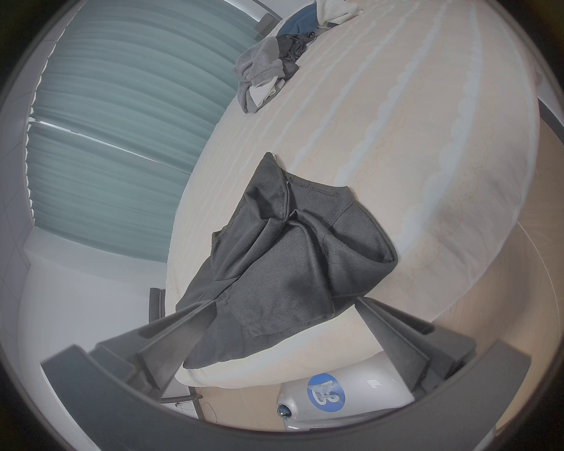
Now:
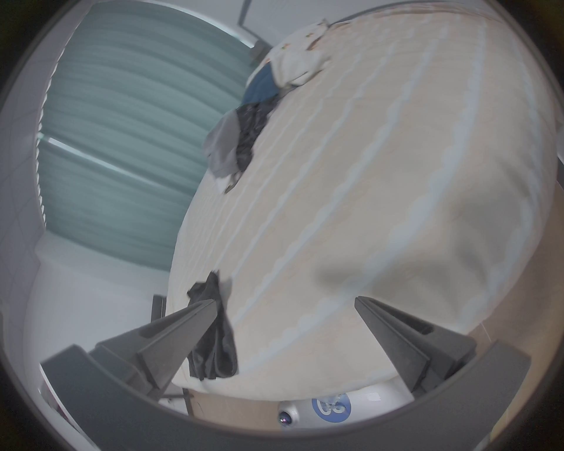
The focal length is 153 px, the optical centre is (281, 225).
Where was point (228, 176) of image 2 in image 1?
[273, 79]
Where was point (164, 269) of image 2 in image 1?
[160, 259]
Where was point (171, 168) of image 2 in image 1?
[169, 142]
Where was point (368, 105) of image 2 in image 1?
out of view
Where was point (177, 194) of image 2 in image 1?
[176, 170]
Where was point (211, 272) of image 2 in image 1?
[269, 152]
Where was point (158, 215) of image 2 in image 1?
[154, 196]
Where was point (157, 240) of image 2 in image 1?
[153, 226]
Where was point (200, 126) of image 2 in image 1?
[202, 97]
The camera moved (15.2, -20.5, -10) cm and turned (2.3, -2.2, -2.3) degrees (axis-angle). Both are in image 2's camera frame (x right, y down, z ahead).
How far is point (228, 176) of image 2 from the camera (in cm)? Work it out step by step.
Same point in image 1: (273, 79)
Lens distortion: too large to triangulate
Depth ~ 39.5 cm
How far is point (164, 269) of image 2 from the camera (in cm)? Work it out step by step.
Same point in image 1: (160, 259)
Lens distortion: too large to triangulate
Depth ~ 223.0 cm
